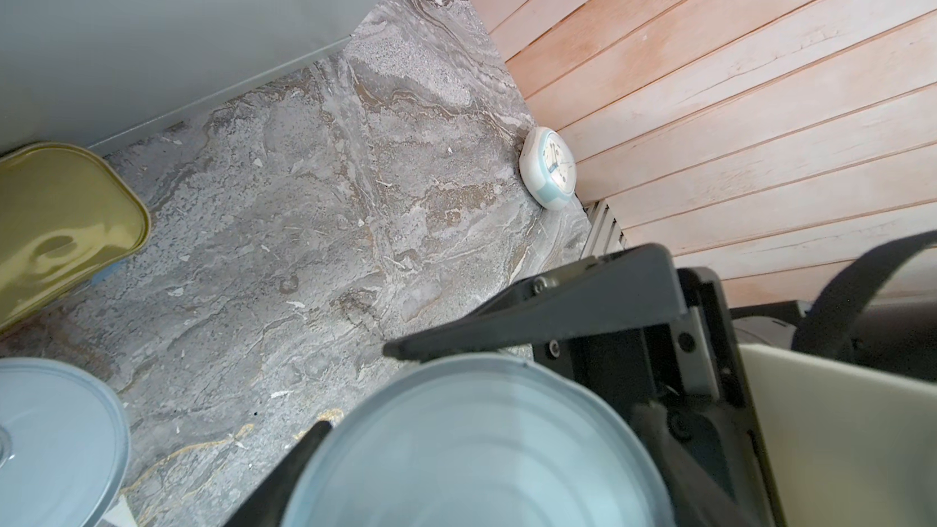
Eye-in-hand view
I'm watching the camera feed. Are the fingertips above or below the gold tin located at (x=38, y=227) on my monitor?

Below.

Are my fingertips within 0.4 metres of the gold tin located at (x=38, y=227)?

Yes.

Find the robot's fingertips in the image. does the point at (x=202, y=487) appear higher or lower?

Lower.

